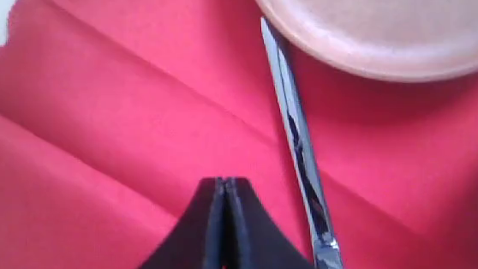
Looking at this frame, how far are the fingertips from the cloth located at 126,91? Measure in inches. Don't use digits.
Four inches
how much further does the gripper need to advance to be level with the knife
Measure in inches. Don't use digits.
Two inches
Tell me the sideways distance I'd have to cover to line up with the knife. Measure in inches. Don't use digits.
Two inches to the right
